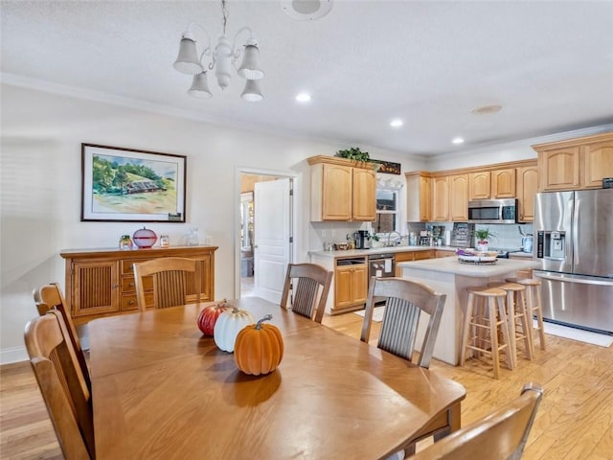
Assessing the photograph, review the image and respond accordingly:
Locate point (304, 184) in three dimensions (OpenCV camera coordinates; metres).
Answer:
(-0.04, -0.70, 5.17)

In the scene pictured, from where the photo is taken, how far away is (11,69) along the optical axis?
2992 millimetres

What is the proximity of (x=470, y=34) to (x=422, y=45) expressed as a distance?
0.33 metres

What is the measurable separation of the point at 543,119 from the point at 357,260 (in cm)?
307

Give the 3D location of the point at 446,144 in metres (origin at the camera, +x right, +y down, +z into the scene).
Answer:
(2.43, -1.49, 5.80)

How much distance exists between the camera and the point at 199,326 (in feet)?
5.32

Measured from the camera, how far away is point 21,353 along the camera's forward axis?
3.24 m

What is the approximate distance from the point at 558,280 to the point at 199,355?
4702mm

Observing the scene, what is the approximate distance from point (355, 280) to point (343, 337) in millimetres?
3481

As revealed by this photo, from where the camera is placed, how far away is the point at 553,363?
3150mm

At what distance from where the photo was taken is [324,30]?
7.74 feet

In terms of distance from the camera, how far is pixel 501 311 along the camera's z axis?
300cm

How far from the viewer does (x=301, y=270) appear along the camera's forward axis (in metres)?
2.22

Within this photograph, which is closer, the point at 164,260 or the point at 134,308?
the point at 164,260

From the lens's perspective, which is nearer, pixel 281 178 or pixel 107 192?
pixel 107 192

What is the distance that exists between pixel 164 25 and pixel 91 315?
254cm

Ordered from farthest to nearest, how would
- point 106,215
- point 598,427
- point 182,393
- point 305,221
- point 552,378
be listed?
point 305,221 > point 106,215 > point 552,378 > point 598,427 > point 182,393

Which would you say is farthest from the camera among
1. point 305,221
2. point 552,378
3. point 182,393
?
point 305,221

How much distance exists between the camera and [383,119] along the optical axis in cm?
438

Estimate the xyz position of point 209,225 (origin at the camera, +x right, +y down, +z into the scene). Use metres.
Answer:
(-1.25, -0.06, 4.28)

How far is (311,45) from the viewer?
8.38 feet

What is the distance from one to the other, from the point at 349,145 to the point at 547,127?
9.30 feet

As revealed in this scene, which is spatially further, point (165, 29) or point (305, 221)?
point (305, 221)
